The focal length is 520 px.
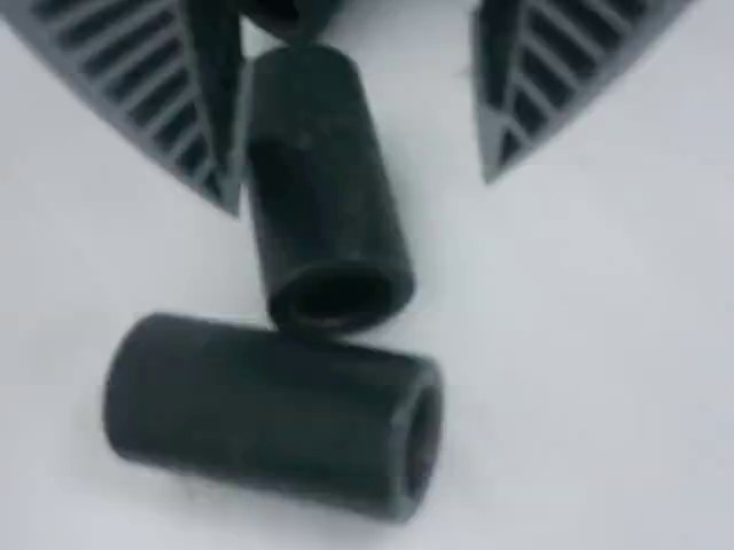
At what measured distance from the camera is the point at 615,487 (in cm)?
16.3

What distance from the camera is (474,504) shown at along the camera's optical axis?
166 millimetres

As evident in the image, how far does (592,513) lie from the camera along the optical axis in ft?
0.55

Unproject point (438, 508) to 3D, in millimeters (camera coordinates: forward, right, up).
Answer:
(167, 19, -75)

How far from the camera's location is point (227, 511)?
16.7 cm

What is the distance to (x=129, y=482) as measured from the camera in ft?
0.54

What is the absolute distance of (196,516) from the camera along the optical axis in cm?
16.8

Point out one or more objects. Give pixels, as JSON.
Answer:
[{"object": "black sleeve", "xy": [327, 218]}]

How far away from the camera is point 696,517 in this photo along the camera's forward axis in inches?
6.60

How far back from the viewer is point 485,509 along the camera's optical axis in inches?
6.57
